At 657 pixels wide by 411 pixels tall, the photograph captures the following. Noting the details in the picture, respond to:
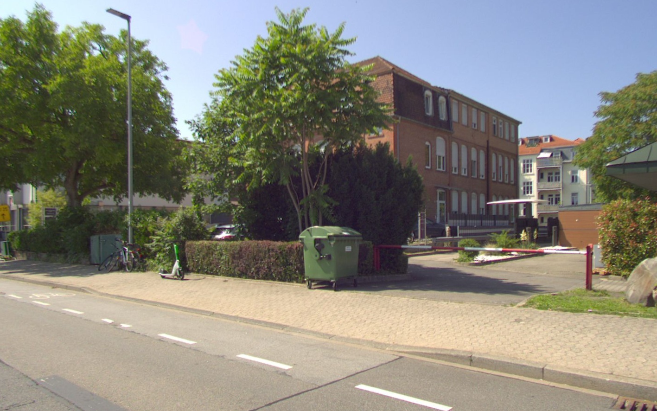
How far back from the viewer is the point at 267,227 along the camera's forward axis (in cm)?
1540

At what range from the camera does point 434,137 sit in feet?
126

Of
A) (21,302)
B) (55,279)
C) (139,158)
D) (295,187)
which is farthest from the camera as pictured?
(139,158)

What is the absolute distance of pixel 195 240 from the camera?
50.7 feet

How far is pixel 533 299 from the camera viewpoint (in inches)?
357

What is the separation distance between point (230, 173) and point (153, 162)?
30.4ft

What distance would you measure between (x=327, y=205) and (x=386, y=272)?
325 centimetres

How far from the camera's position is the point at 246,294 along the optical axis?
35.4ft

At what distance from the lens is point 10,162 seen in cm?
2389

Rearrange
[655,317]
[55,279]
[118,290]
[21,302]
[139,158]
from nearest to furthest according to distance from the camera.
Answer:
[655,317] → [21,302] → [118,290] → [55,279] → [139,158]

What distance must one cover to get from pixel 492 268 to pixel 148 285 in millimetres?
12751

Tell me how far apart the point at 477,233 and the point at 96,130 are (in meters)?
23.5

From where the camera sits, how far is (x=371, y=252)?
1316cm

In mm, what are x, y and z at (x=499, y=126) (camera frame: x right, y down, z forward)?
(18210, -8175, 49574)

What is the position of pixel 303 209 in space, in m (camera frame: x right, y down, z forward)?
(-0.78, 0.13, 14.43)

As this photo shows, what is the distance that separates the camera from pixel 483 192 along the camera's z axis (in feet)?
152

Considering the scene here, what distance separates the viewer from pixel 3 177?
2350 centimetres

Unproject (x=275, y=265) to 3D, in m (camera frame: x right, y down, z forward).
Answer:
(-1.38, 1.52, 12.00)

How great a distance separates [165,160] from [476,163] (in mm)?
31984

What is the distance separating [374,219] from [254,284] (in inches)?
154

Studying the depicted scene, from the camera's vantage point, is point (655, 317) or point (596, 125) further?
point (596, 125)

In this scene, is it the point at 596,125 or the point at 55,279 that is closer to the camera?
the point at 55,279
